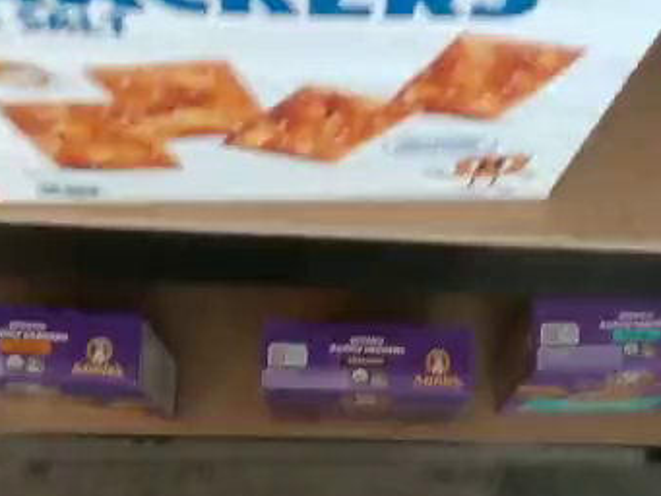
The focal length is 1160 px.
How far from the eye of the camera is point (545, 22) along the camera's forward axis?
0.20m

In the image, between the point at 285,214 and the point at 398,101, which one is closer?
the point at 398,101

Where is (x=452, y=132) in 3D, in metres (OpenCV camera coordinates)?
(0.026, -0.025, 0.252)

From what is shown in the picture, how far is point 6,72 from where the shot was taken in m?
0.22

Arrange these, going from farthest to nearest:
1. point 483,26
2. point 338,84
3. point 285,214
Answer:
point 285,214 → point 338,84 → point 483,26

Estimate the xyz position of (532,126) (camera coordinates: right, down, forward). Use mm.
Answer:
(44, -26, 252)

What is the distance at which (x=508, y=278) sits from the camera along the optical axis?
0.34m

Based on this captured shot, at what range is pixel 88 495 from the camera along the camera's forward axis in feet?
3.25

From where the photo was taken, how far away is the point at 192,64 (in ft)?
0.71

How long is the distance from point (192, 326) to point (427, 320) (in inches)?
7.42

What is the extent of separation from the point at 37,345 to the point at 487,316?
36.7 cm

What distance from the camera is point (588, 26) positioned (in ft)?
0.67

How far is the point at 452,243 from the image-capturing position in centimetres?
30.9

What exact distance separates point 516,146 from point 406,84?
0.155ft

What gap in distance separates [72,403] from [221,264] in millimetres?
542

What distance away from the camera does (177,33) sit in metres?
0.21

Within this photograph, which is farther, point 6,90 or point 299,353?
point 299,353

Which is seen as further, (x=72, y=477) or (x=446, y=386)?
(x=72, y=477)

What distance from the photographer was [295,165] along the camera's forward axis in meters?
0.27

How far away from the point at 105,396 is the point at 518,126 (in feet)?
1.97

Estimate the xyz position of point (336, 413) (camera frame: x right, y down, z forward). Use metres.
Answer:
(0.004, 0.121, 0.850)

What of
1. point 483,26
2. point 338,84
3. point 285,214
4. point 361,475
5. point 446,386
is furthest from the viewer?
point 361,475

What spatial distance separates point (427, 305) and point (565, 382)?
183mm
